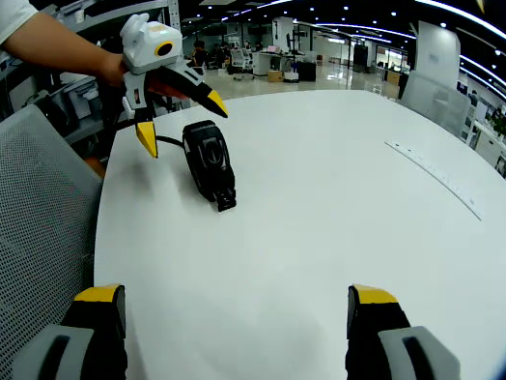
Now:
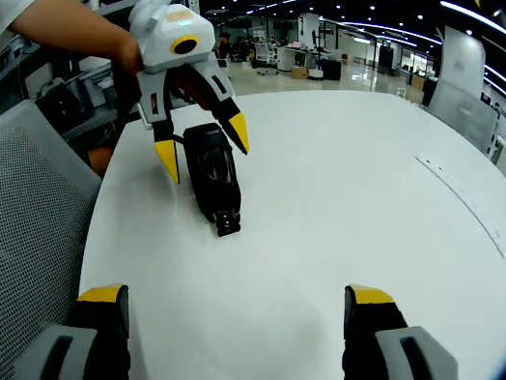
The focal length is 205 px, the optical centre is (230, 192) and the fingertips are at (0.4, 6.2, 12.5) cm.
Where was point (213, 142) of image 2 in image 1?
[210, 134]
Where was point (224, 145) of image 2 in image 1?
[219, 136]
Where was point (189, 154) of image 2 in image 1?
[190, 146]
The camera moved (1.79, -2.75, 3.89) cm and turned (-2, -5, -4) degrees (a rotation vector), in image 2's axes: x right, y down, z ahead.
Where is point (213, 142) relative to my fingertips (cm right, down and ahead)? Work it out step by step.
Same point in image 1: (210, 134)
Lens distortion: small
With the camera's turn undone = (210, 134) rotated by (2, 5, 4) degrees = (232, 126)
Shift in x = 232 - 213 = 19 px
Pixels from centre = 232 - 230 = 2 px
Depth = (focal length × move right - pixels from centre × move ahead) / shift = (205 × 1.79 - 2 × 3.89) / 19 = (366.95 - 7.78) / 19 = 359.17 / 19 = 18.9 cm
Right of the camera = (x - centre x) × depth / focal length = (213 - 230) × 18.9 / 205 = -1.6 cm
Down from the camera = (y - centre y) × depth / focal length = (142 - 192) × 18.9 / 205 = -4.6 cm
From the fingertips = (right, down, depth) - fingertips = (-1.6, -4.6, 18.9) - (0.4, 6.2, 12.5) = (-2.0, -10.8, 6.4) cm
Between the fingers? no
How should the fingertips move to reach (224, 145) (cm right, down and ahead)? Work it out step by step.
Same point in image 1: (219, 136)
Lens distortion: small
With the camera's turn undone = (219, 136) rotated by (2, 5, 4) degrees = (241, 128)
Shift in x = 241 - 224 = 17 px
Pixels from centre = 241 - 230 = 11 px
Depth = (focal length × move right - pixels from centre × move ahead) / shift = (205 × 1.79 - 11 × 3.89) / 17 = (366.95 - 42.79) / 17 = 324.16 / 17 = 19.1 cm
Right of the camera = (x - centre x) × depth / focal length = (224 - 230) × 19.1 / 205 = -0.6 cm
Down from the camera = (y - centre y) × depth / focal length = (145 - 192) × 19.1 / 205 = -4.4 cm
From the fingertips = (right, down, depth) - fingertips = (-0.6, -4.4, 19.1) - (0.4, 6.2, 12.5) = (-1.0, -10.6, 6.6) cm
Between the fingers? no
